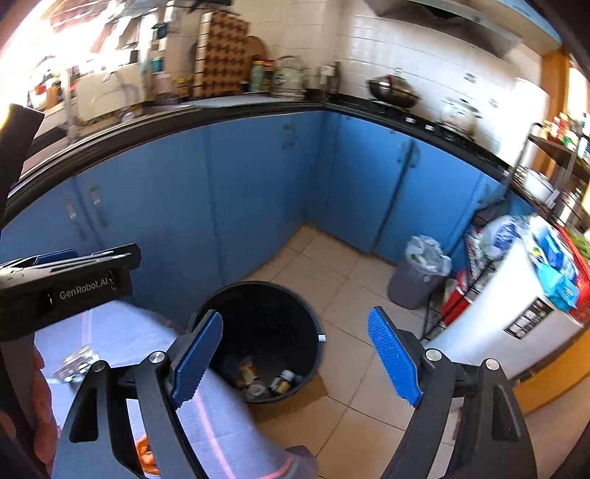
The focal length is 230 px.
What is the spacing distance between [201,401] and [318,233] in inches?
51.38

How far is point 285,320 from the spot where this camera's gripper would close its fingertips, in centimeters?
33.4

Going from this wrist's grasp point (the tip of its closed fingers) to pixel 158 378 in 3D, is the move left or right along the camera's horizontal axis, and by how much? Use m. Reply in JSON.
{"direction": "left", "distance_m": 0.048}

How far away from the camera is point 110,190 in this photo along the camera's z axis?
35.8 centimetres

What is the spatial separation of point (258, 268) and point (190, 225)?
562mm

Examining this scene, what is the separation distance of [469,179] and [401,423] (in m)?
1.084

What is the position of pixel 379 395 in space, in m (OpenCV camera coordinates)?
(0.335, 0.577, 0.719)

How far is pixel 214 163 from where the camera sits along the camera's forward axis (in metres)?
0.604

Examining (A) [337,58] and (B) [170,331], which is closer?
(B) [170,331]

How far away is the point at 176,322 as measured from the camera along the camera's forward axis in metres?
0.762

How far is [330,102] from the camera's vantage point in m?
1.041

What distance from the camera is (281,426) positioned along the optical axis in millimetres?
607

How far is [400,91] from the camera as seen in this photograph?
868 mm

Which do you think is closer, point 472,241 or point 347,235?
point 472,241

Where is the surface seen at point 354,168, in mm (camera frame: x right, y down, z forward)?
(305, -418, 1077)

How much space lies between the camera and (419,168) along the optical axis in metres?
0.894

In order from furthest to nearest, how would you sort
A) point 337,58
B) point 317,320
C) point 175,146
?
point 337,58
point 175,146
point 317,320

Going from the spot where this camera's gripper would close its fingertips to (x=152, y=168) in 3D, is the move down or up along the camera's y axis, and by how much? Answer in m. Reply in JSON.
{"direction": "up", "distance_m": 0.230}

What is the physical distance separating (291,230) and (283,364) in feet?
2.889

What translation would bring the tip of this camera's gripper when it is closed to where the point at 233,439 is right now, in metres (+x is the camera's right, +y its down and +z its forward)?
(-0.064, 0.156, 0.035)

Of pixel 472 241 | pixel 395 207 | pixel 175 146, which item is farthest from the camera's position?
pixel 395 207

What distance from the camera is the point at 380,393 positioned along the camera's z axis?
0.727 m

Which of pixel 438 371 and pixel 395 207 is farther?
pixel 395 207

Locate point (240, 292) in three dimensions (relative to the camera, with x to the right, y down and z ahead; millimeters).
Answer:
(-102, 79, 407)

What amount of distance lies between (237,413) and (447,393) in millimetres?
216

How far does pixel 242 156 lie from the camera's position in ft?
2.225

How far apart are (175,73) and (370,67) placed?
1.224 metres
